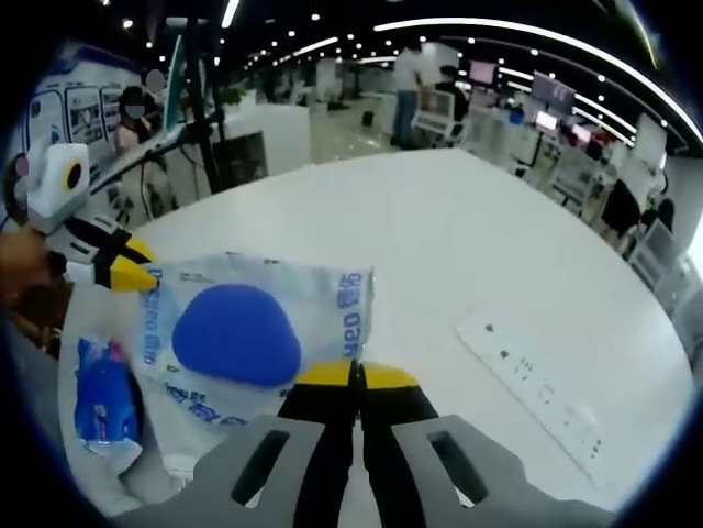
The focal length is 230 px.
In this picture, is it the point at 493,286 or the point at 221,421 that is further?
the point at 493,286

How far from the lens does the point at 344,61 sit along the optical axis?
3774mm

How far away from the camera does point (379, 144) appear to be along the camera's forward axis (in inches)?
129.53

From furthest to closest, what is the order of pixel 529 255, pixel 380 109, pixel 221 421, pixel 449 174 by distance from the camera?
1. pixel 380 109
2. pixel 449 174
3. pixel 529 255
4. pixel 221 421

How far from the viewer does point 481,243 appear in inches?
12.42

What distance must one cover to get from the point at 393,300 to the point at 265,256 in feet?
0.543

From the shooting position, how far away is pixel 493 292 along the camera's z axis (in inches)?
9.67

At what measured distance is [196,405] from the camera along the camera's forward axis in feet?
0.390

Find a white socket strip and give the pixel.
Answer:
[538,398]

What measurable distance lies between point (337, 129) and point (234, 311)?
4536 millimetres

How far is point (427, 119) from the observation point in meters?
2.240

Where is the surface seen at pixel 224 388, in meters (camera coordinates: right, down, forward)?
(-0.097, 0.095, 0.132)

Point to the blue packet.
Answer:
(104, 398)

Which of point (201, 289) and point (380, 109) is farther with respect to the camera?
point (380, 109)

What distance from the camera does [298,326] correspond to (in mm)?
152

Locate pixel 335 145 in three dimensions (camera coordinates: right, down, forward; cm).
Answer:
(-30.1, -169.6, 317.1)

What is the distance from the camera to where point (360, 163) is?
1.737ft

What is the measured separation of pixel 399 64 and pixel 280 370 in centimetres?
360.7

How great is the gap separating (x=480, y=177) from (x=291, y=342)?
1.969 feet
